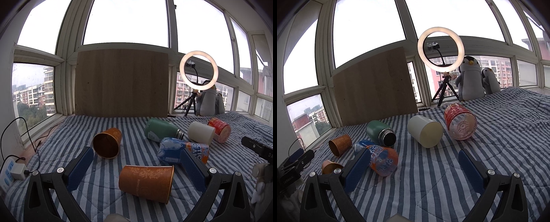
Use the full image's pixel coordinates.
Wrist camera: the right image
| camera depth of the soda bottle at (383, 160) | 0.200 m |
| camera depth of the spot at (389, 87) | 0.579 m |
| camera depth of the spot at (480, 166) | 0.069 m |
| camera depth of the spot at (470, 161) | 0.080 m |
